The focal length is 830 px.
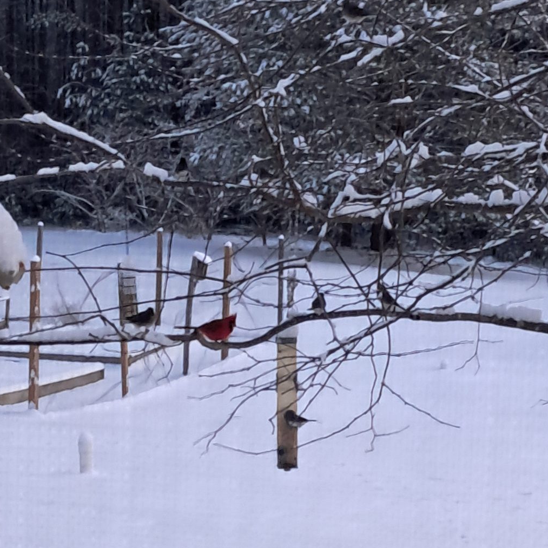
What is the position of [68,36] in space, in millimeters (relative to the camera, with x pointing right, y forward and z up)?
(-3973, 16028, 4590)

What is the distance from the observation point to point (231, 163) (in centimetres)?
1109

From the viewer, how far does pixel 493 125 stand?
3888 mm

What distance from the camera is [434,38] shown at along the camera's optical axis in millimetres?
4862

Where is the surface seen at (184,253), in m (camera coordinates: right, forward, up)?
(-1.46, 13.47, 0.33)

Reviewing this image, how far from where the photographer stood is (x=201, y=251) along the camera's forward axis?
1215 cm

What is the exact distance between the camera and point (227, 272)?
6.70m

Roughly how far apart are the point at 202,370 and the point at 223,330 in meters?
4.59

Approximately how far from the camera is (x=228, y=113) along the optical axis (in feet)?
8.91

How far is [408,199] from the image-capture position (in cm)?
241

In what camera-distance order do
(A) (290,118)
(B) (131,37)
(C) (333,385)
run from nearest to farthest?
(C) (333,385) < (A) (290,118) < (B) (131,37)

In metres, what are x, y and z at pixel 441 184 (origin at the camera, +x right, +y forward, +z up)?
(0.50, 2.46, 0.27)

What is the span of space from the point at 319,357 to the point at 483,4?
213 cm

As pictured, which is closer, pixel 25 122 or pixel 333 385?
pixel 25 122

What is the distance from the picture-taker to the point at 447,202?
2.56 meters

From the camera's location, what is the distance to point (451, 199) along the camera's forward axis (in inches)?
103

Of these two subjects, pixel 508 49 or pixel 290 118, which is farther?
pixel 290 118

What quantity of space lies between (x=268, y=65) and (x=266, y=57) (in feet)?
1.45

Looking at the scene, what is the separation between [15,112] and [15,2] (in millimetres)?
3999

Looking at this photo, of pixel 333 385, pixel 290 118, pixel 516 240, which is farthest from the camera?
pixel 290 118

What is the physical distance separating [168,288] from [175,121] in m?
5.37

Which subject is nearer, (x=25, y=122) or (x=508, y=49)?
(x=25, y=122)

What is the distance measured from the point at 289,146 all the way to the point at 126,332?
1.80 meters
